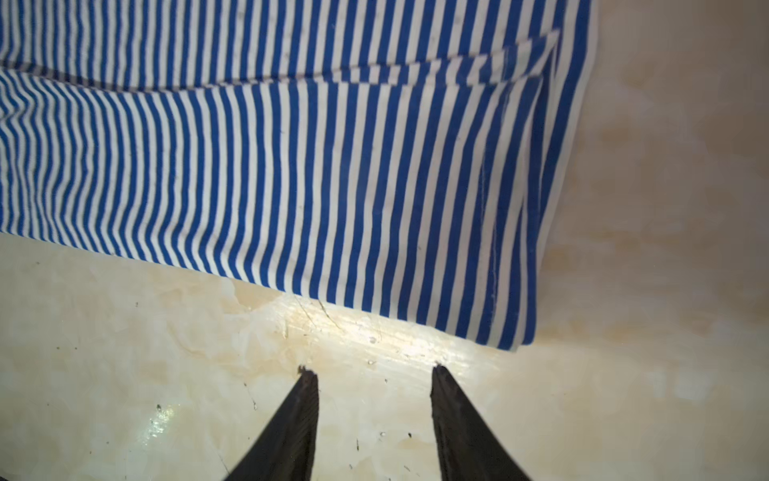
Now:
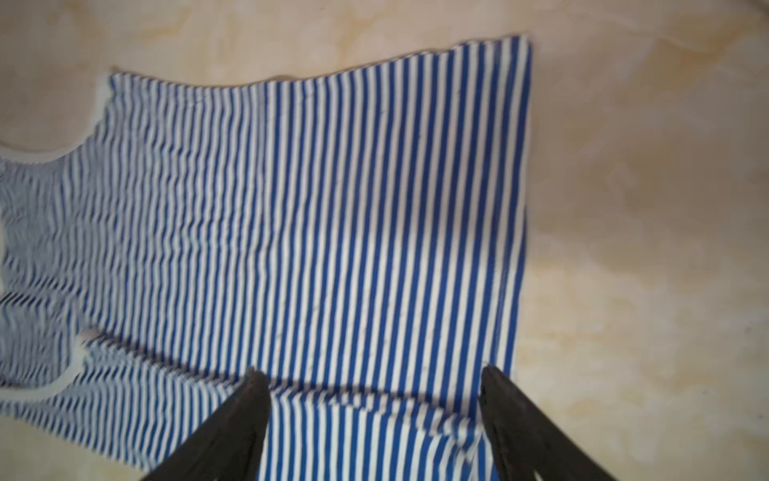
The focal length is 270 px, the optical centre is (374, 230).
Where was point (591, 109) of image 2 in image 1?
out of view
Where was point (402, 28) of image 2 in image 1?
out of view
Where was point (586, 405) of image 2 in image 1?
[629, 325]
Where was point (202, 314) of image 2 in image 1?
[133, 171]
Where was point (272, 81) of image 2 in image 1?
out of view
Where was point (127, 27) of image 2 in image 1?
out of view
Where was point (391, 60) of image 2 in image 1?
out of view
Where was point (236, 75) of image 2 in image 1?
out of view
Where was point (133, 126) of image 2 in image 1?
out of view
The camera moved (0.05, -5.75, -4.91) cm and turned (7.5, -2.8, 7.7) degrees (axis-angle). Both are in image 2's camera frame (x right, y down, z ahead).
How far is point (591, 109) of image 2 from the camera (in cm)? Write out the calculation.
Match in image 1: out of view, so can't triangulate
Depth by eye ≈ 15.5 cm
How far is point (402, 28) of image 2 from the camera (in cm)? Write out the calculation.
Match in image 1: out of view, so can't triangulate
Depth by eye ≈ 18.1 cm
